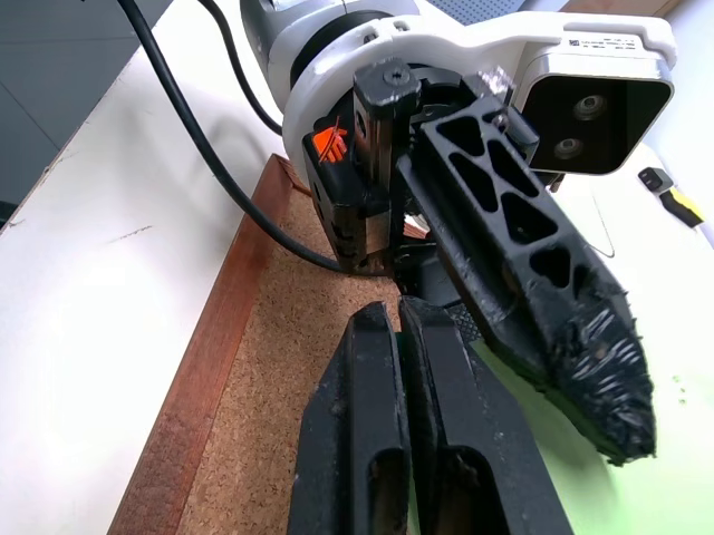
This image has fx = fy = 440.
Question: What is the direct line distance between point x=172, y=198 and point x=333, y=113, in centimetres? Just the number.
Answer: 10.3

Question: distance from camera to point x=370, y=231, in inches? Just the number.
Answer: 4.7

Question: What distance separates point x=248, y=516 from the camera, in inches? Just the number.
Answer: 5.5

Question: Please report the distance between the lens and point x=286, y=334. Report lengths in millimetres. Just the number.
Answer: 186

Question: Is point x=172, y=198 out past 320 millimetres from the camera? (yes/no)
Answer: no

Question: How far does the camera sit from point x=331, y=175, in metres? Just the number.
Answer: 0.110

